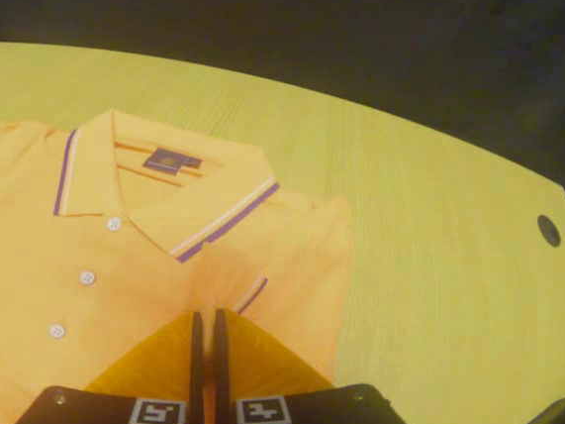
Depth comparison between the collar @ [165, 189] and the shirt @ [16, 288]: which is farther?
collar
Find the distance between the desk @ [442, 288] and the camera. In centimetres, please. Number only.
21.2
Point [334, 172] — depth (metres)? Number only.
0.267
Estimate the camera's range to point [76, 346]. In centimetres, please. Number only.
12.7
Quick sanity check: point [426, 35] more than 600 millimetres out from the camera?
No
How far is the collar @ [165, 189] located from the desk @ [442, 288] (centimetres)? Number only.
22.0
